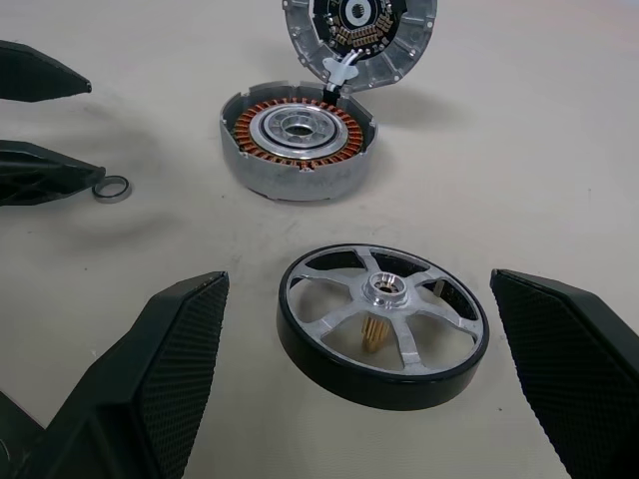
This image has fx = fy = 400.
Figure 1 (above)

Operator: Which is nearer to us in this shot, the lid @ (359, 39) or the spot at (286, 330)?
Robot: the spot at (286, 330)
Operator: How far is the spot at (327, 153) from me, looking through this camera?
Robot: approximately 0.223 metres
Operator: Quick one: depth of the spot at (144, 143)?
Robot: approximately 0.250 metres
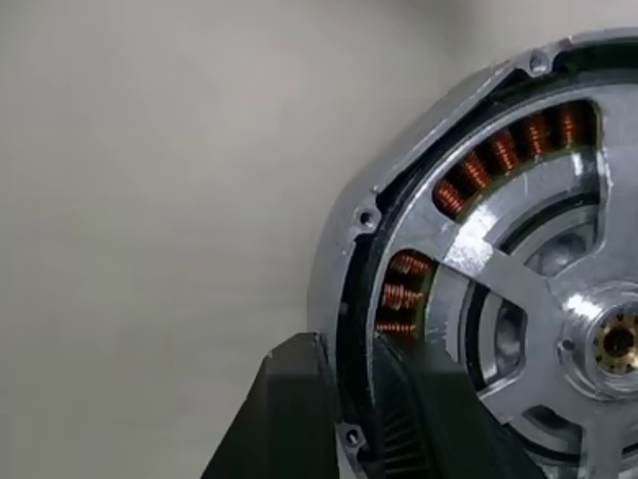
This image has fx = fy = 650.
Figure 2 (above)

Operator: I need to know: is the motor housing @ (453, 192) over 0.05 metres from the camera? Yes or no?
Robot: yes
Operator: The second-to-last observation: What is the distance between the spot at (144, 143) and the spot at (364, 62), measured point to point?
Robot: approximately 0.148 metres
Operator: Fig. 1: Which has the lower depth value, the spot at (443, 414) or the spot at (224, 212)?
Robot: the spot at (443, 414)
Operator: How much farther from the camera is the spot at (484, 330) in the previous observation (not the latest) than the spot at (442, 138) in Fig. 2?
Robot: 0.045 metres
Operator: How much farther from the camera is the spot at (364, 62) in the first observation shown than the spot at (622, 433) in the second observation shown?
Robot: 0.144 metres
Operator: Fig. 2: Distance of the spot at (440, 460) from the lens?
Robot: approximately 0.065 metres
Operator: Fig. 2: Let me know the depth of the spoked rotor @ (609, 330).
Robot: approximately 0.099 metres
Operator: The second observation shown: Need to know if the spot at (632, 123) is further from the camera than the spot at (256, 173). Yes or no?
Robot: no
